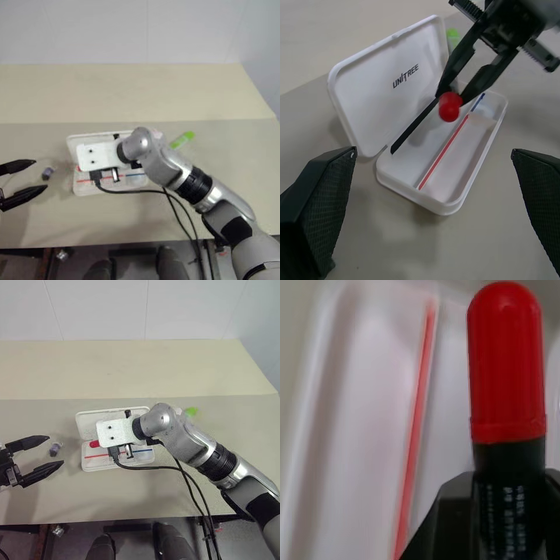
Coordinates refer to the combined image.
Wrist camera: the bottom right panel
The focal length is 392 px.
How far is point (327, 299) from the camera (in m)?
0.142
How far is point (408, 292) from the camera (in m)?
0.156
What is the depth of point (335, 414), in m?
0.137
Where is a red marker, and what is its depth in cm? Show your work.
Location: (506, 378)
Edge pixels: (474, 485), (543, 482)
Size in the image = √((543 - 474)² + (485 - 482)²) = 69 px
Actual size ≈ 1.6 cm
Distance from the camera = focal length · actual size / size in the image = 392 · 1.6 / 69 = 9.1 cm
